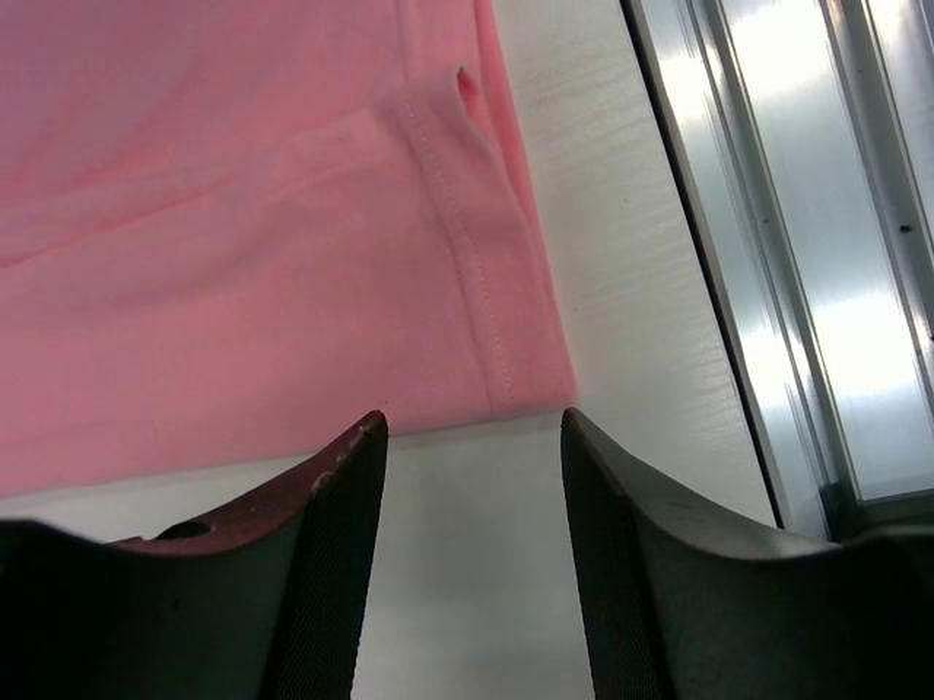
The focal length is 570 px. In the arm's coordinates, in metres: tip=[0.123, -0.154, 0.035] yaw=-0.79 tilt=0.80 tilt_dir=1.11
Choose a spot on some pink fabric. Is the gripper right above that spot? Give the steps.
Pink fabric: at (270, 236)
Where the gripper would land: (499, 400)
Error right in the picture ≈ -0.072 m
Error up in the picture ≈ 0.051 m
Picture right, in the arm's axes = (cos(yaw), sin(yaw)) = (cos(-0.79), sin(-0.79)) = (0.704, -0.710)
Picture up, in the arm's axes = (-sin(yaw), cos(yaw)) = (0.710, 0.704)
Move = error right × picture right + error up × picture up = -0.072 × (0.704, -0.710) + 0.051 × (0.710, 0.704) = (-0.014, 0.087) m
Target = tip + move = (0.123, -0.154) + (-0.014, 0.087) = (0.109, -0.067) m
Distance to move = √((-0.014)² + 0.087²) = 0.088 m
Lined up (within 0.02 m)? 0.088 ≥ 0.02, so no
